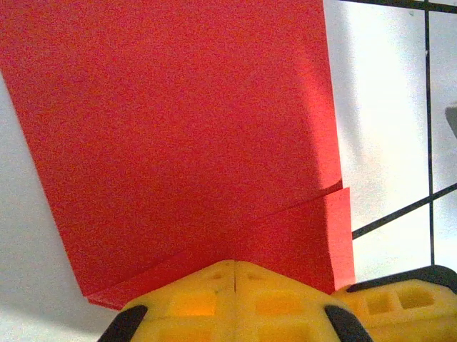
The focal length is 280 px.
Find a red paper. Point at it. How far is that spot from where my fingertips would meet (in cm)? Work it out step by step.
Where the fingertips would meet: pixel (231, 275), depth ≈ 9.4 cm
Red paper: pixel (176, 119), depth ≈ 8.2 cm
Ahead = object depth − fingertip depth = 8.2 − 9.4 = -1.2 cm
Right of the fingertips ≈ -1.6 cm
Down from the fingertips ≈ -5.0 cm
Distance = √(ahead² + right² + down²) = √((-1.2)² + (-1.6)² + (-5.0)²) = 5.4 cm
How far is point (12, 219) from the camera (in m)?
0.065
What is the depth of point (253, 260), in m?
0.099
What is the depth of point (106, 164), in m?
0.074
